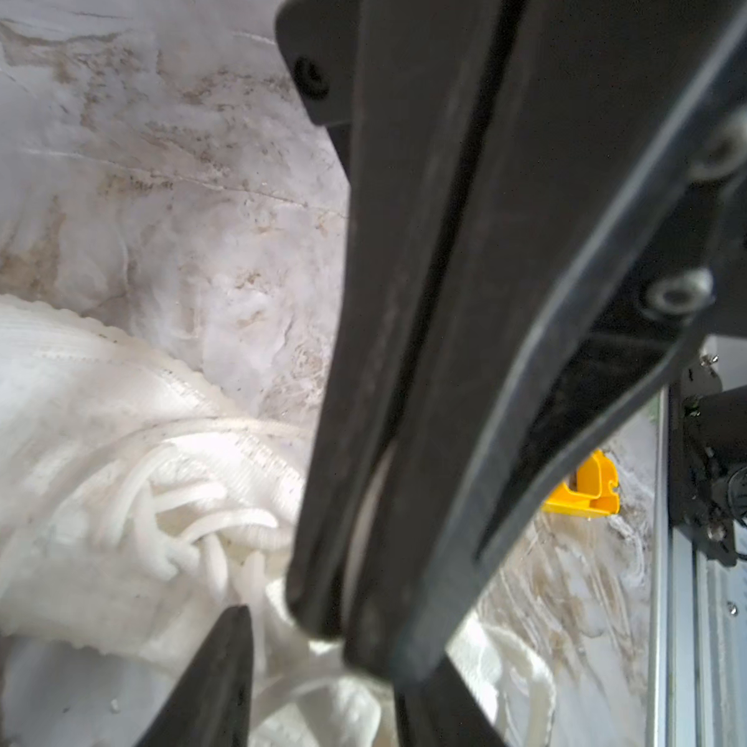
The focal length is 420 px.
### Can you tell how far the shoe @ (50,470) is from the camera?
approx. 11 cm

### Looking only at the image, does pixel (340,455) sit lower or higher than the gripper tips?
higher

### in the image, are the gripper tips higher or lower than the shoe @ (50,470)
lower

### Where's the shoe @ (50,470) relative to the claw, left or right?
left

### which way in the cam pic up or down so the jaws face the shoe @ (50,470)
up

